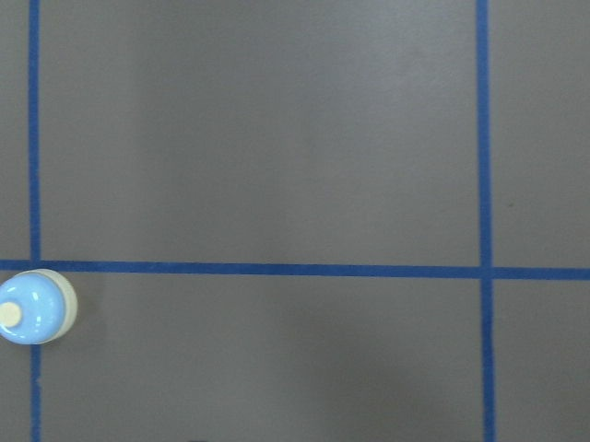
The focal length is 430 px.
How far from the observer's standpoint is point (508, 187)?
0.354m

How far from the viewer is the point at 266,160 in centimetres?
36.8

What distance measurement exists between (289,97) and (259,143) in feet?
0.155

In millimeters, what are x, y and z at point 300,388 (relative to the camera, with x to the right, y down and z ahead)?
(5, 145, 364)

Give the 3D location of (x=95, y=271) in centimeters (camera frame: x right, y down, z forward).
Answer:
(-17.8, 4.6, 37.8)

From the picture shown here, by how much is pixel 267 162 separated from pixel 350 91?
0.093m

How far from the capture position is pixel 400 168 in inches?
14.19

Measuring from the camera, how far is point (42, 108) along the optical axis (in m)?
0.385

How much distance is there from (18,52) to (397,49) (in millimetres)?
341

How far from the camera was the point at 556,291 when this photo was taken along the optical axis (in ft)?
1.148

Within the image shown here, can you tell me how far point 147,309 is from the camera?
374mm

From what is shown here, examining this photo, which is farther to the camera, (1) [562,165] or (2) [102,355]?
(2) [102,355]

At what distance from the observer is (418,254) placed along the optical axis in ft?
1.176

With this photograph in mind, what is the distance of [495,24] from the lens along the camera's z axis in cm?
35.6

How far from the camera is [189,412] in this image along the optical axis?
1.216 ft

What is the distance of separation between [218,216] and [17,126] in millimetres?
204

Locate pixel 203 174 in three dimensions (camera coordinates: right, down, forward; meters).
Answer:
(-0.080, -0.039, 0.372)

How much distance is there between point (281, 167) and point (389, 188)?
0.308 feet

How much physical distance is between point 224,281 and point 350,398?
0.147 m
